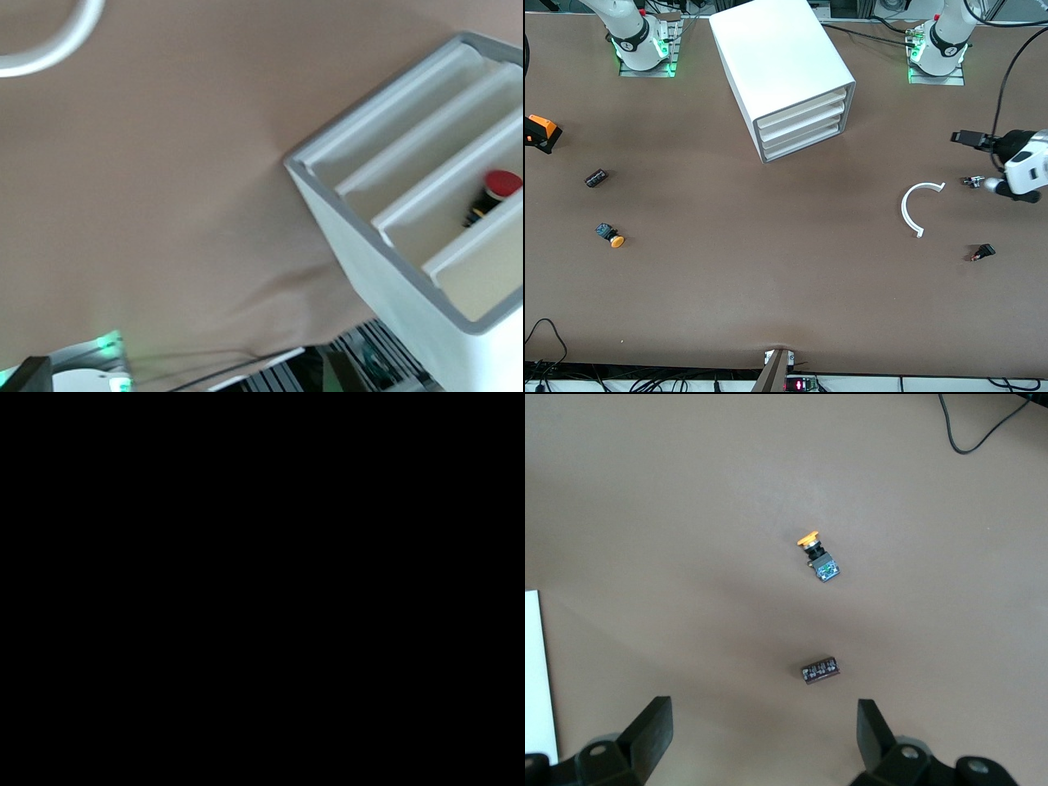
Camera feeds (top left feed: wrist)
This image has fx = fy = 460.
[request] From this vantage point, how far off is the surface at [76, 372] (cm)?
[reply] 60.5 centimeters
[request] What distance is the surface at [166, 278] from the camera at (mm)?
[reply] 592 millimeters
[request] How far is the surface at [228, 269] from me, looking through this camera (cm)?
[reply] 64.3 centimeters
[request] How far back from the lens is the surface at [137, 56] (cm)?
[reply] 40.2 centimeters
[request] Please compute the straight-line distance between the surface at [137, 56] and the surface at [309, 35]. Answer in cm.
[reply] 18.5 centimeters
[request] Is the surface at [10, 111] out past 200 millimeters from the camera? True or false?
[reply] true
